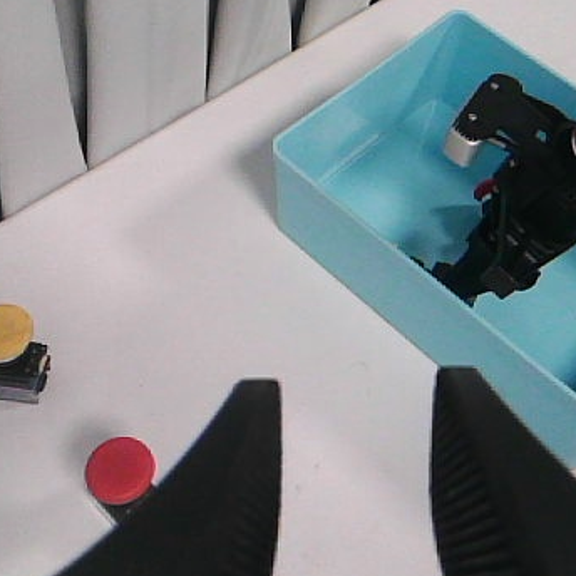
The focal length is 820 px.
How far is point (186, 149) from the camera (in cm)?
71.2
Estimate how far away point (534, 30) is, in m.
0.878
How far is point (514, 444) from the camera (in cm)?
9.6
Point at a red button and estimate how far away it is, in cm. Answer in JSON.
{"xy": [119, 469], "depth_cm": 47.7}
